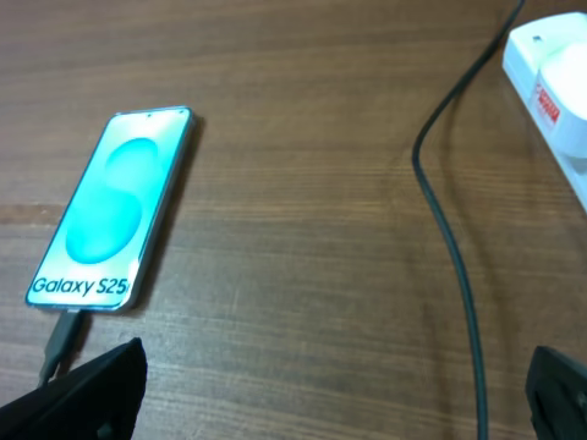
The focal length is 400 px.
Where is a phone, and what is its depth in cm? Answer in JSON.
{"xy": [92, 269], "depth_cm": 22.1}
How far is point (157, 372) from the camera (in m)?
0.194
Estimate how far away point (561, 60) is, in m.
0.176
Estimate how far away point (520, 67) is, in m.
0.228
